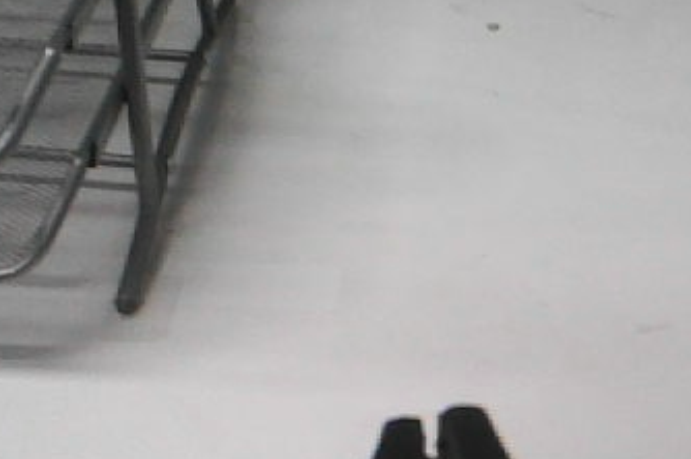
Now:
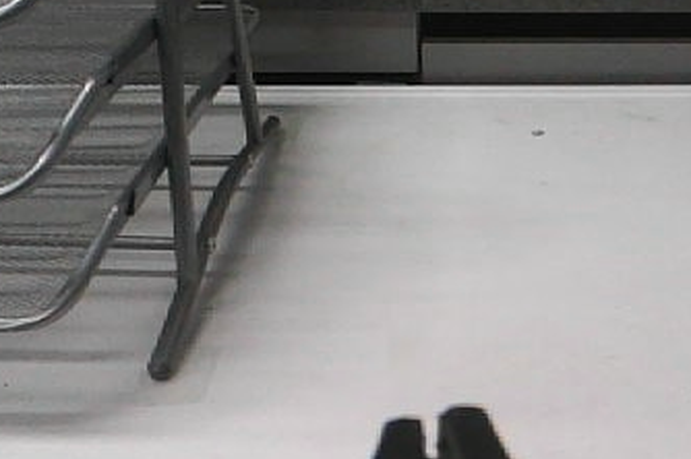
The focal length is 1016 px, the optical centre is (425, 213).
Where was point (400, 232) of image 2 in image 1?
[354, 145]
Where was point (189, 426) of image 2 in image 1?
[155, 365]
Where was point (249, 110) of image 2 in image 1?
[205, 3]
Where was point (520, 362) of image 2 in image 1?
[460, 305]
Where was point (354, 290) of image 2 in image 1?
[309, 214]
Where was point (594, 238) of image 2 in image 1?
[539, 162]
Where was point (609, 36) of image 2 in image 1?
out of view
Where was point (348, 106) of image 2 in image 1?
out of view
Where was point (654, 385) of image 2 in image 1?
[580, 334]
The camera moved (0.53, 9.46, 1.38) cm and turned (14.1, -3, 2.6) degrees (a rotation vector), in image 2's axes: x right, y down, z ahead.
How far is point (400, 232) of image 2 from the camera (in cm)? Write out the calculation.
Same point in image 1: (354, 145)
Lens distortion: small
Without the rotation = (354, 145) rotated by (-14.1, 3, -2.6) degrees = (410, 399)
Disparity in y = 399 − 232 = 167 px
Pixels from centre = 399 − 213 = 186 px
Depth = (focal length × move down − pixels from centre × move ahead) / disparity = (1016 × 9.46 − 186 × 1.38) / 167 = (9611.36 − 256.68) / 167 = 9354.68 / 167 = 56.0 cm
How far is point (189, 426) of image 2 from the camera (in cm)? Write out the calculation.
Same point in image 1: (155, 365)
Lens distortion: small
Without the rotation = (155, 365) rotated by (-14.1, 3, -2.6) degrees = (208, 644)
Disparity in y = 644 − 426 = 218 px
Pixels from centre = 644 − 213 = 431 px
Depth = (focal length × move down − pixels from centre × move ahead) / disparity = (1016 × 9.46 − 431 × 1.38) / 218 = (9611.36 − 594.78) / 218 = 9016.58 / 218 = 41.4 cm
